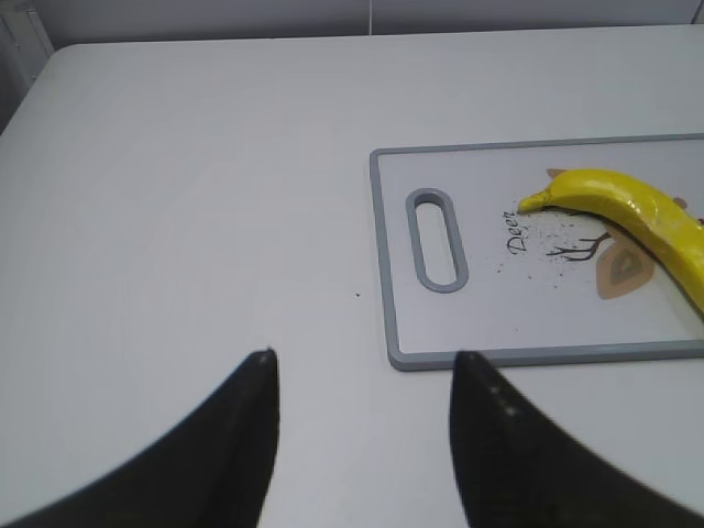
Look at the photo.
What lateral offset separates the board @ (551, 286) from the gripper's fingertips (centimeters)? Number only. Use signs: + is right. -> 14.5
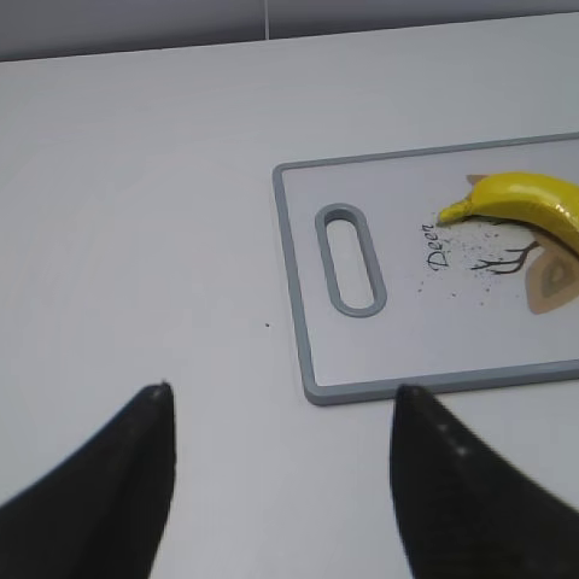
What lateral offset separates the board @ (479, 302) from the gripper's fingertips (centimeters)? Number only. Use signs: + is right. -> 13.9
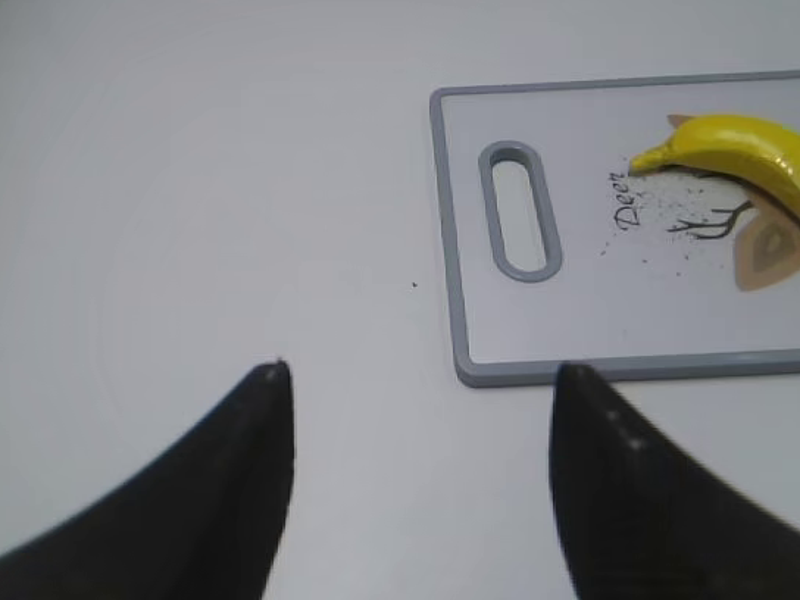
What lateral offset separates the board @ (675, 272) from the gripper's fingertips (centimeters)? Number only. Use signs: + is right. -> 14.6
